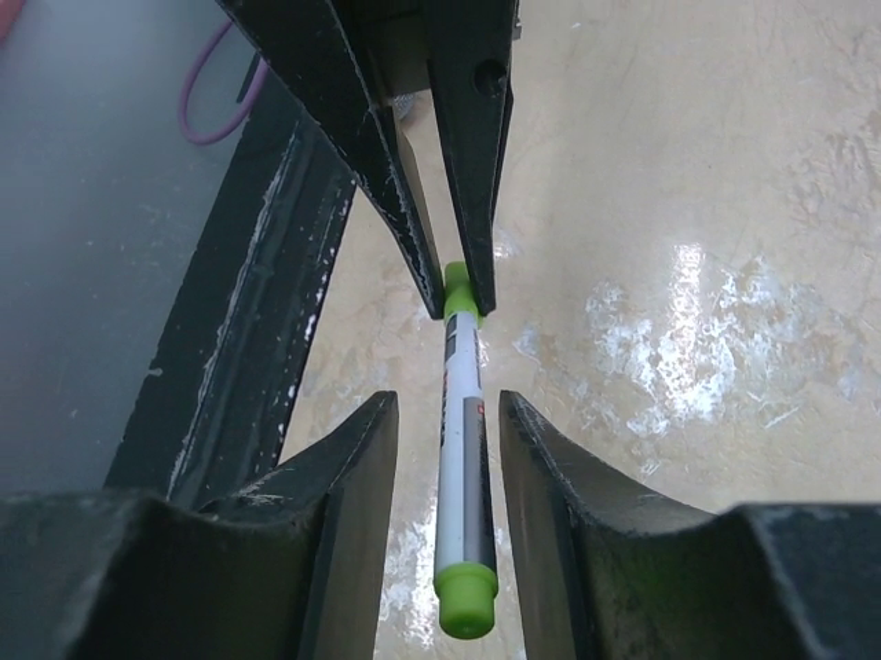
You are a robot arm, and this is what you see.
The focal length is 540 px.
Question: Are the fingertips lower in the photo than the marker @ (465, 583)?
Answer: no

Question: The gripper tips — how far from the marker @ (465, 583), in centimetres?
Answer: ~6.6 centimetres

